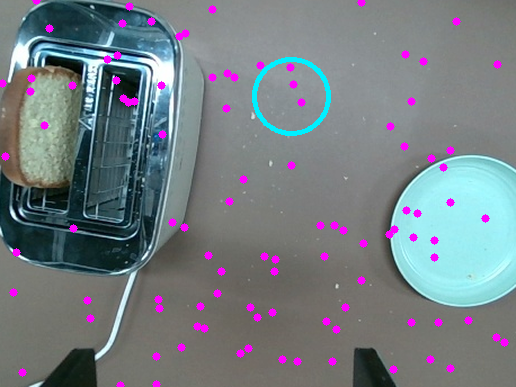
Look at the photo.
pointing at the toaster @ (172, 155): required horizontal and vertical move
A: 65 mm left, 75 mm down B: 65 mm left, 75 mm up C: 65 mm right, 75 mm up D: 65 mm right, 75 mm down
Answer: B: 65 mm left, 75 mm up
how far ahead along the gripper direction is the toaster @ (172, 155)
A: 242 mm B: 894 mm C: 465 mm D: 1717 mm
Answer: A: 242 mm
